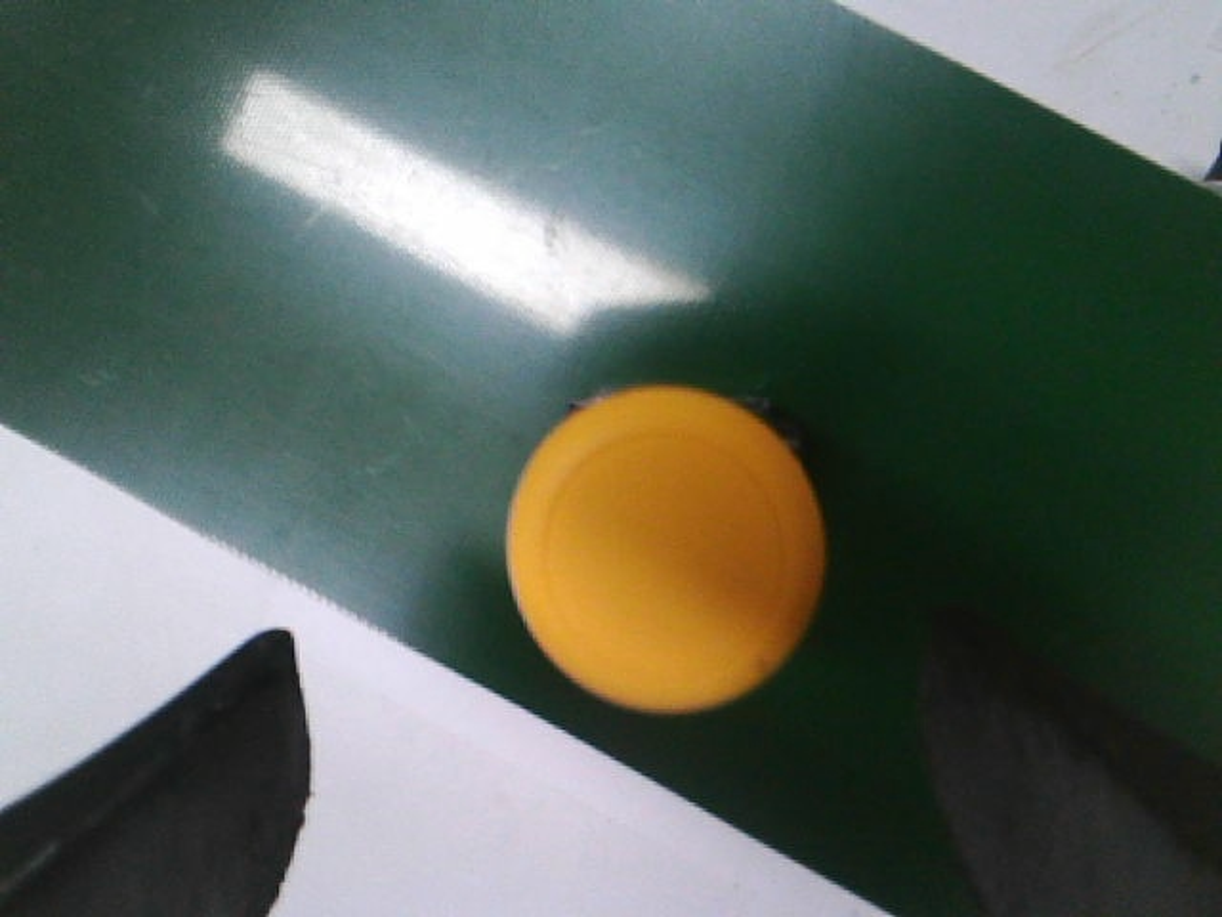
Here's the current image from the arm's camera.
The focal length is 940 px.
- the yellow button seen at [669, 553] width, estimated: 0.041 meters
